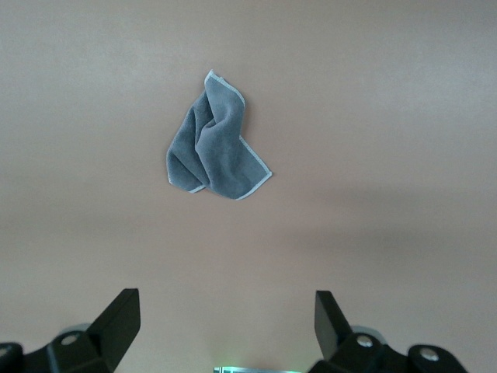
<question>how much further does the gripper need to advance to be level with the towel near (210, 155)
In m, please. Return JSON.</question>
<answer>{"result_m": 0.352}</answer>
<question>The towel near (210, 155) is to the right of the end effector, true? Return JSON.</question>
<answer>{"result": false}</answer>
